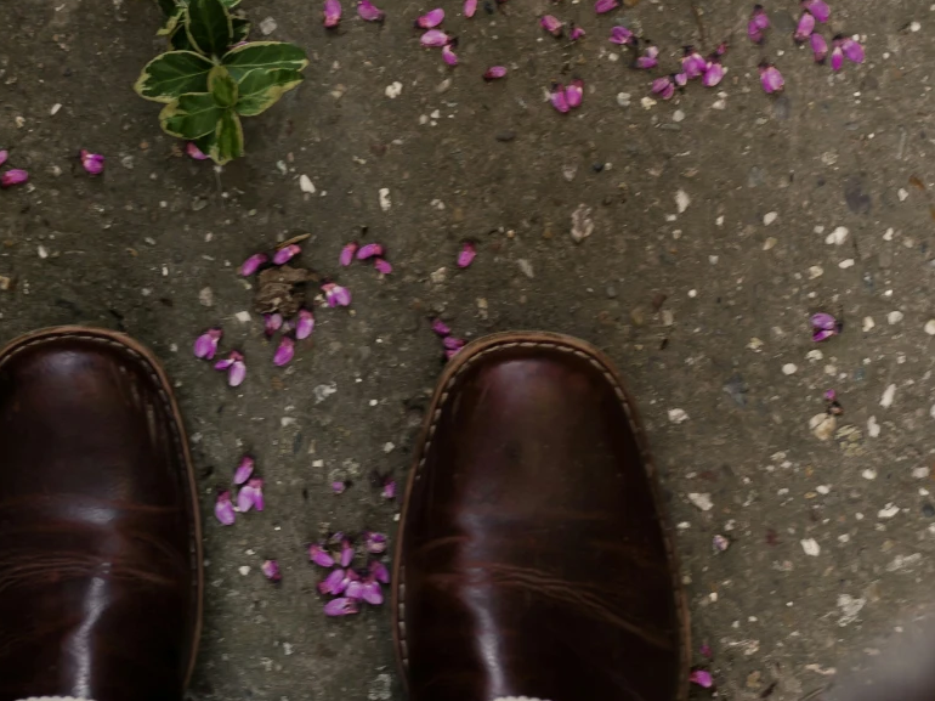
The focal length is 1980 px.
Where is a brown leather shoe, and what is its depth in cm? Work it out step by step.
Location: (63, 542)
Opposite edges: (40, 690), (97, 331)
Apparent size = √((97 - 40)² + (690 - 331)²) = 363 px
Physical size ≈ 14.7 cm
Distance from the camera = focal length × physical size / apparent size = 1980 × 14.7 / 363 = 80.2 cm
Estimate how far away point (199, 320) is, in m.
0.827
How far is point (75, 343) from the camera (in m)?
0.813
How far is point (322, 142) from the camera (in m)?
0.822
